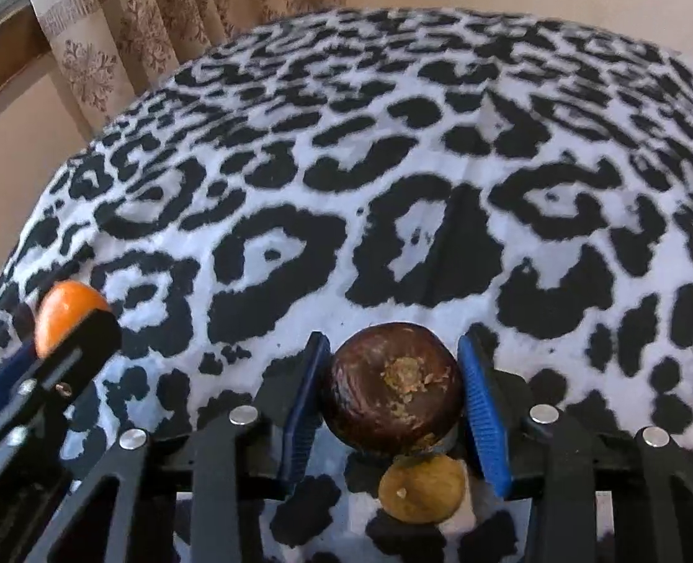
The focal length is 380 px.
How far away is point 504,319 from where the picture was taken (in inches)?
5.68

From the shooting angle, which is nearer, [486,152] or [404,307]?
[404,307]

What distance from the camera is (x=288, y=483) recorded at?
0.066 m

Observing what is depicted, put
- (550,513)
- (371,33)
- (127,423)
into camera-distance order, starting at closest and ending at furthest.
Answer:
(550,513) < (127,423) < (371,33)

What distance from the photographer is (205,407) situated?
0.154 meters

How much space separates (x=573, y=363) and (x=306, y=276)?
12.2 centimetres

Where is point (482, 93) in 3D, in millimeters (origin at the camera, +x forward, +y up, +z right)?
(219, 125, 88)

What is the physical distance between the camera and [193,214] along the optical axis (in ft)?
0.707

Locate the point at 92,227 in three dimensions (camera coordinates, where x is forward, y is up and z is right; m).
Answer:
(0.229, 0.034, -0.185)

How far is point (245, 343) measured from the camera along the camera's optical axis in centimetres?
16.6

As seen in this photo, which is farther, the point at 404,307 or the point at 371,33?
the point at 371,33

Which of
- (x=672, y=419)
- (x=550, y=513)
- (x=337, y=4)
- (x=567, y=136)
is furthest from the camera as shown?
(x=337, y=4)

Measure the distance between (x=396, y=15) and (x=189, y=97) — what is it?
0.726ft

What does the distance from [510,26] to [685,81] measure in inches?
6.77

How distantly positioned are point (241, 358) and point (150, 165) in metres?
0.180

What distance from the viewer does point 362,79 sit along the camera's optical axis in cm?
25.6

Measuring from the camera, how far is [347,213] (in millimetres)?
187

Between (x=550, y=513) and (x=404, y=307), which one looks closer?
(x=550, y=513)

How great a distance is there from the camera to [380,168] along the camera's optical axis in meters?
0.196

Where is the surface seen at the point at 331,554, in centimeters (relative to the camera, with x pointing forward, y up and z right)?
(11.4, -10.0, -0.9)

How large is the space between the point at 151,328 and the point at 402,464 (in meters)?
0.144

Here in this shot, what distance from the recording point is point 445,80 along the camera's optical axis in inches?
9.25

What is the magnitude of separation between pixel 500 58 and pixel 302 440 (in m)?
0.290
